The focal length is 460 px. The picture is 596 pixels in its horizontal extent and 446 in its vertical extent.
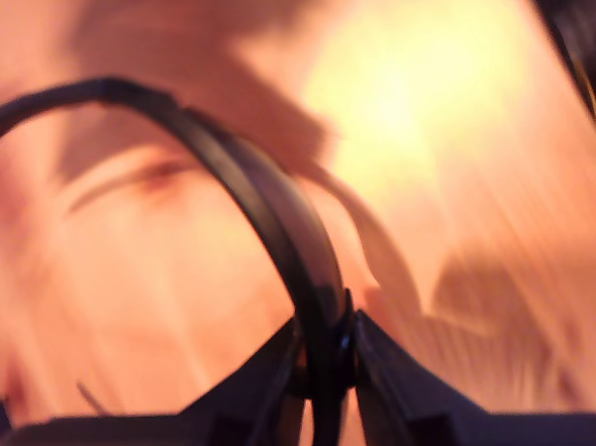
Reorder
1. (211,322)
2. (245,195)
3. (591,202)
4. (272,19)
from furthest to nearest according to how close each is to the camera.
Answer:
(211,322) > (272,19) > (591,202) > (245,195)

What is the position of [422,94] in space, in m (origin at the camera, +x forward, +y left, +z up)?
(0.155, -0.043, 0.044)

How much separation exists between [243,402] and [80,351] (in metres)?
0.173

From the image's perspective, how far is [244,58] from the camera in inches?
7.07

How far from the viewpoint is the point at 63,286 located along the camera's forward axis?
0.225m

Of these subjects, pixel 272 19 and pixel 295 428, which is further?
pixel 272 19

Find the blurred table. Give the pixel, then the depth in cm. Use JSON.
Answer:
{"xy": [437, 130], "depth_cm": 15.4}

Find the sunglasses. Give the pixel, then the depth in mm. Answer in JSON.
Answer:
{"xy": [234, 172], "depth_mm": 92}

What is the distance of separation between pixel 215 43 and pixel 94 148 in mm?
75

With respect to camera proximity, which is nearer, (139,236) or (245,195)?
(245,195)

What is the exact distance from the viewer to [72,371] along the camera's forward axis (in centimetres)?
22.8

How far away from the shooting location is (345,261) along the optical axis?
169mm

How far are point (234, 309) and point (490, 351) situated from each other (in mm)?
99

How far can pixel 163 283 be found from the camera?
203 mm

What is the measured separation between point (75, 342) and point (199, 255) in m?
0.085

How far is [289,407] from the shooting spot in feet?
0.330

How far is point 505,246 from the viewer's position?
0.488ft

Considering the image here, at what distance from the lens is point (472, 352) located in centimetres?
15.5

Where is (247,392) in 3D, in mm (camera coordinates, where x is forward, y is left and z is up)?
(87, 9, -32)
